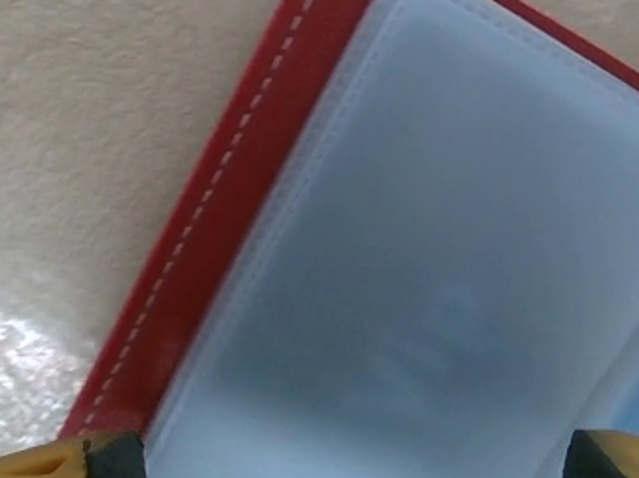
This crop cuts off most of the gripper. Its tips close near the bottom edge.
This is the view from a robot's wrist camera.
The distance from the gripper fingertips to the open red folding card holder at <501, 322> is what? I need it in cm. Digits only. 3.3
